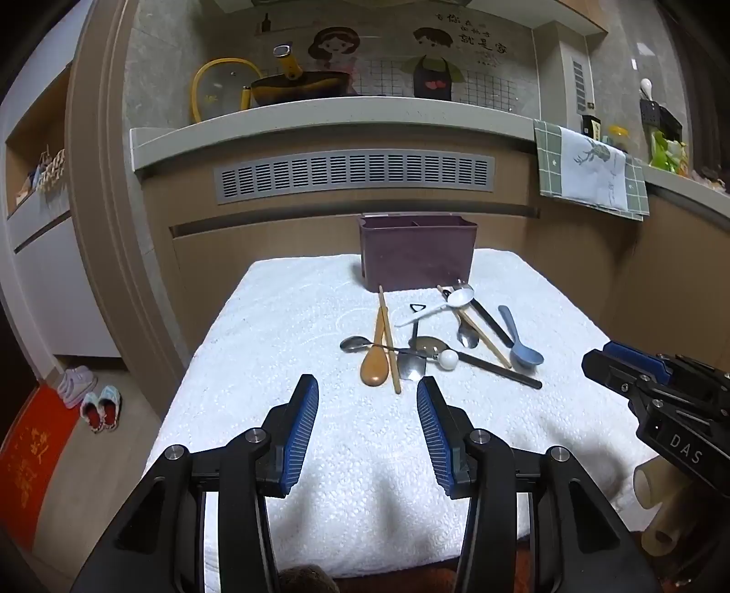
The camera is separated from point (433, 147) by 48.6 centimetres.
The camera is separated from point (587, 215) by 57.0 centimetres.
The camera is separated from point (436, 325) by 36.2 centimetres.
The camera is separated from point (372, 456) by 20.5 centimetres.
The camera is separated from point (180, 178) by 45.9 centimetres.
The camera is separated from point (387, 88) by 83.8 centimetres.
